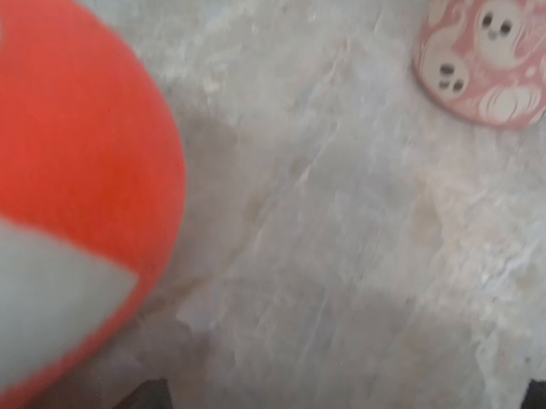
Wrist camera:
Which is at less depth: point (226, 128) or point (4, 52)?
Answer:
Point (4, 52)
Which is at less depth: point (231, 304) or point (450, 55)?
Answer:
Point (231, 304)
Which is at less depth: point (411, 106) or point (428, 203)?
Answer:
Point (428, 203)
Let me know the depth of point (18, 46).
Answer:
77 mm
